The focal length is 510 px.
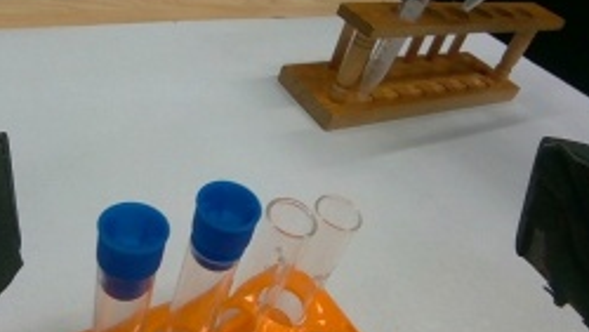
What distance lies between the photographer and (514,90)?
0.51m

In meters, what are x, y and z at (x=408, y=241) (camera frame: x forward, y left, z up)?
(0.319, -0.066, -0.044)

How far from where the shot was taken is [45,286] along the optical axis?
216 mm

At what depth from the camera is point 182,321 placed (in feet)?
0.48

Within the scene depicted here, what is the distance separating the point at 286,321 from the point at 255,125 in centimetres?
19.4

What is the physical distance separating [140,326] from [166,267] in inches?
4.63

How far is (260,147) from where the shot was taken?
13.46 inches

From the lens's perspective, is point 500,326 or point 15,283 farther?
point 500,326

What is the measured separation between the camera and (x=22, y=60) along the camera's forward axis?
0.33 metres

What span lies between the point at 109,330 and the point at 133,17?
39.7 cm

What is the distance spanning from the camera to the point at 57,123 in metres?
0.29

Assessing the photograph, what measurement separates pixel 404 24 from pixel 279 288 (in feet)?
0.80

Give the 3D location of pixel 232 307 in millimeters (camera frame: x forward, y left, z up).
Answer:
(166, 21, -45)

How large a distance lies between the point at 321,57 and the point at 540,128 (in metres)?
0.21

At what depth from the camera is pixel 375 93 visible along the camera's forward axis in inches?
16.42

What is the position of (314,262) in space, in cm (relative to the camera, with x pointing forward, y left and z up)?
(16.5, -0.5, -3.0)

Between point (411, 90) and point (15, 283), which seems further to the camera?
point (411, 90)

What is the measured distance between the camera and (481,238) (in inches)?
13.50

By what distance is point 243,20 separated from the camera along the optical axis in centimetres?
48.5

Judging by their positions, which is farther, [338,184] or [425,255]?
[338,184]

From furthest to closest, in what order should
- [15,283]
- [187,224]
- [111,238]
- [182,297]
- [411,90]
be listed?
[411,90]
[187,224]
[15,283]
[182,297]
[111,238]

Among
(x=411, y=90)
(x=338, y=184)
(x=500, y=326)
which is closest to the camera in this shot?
(x=500, y=326)

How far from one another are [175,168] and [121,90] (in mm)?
82
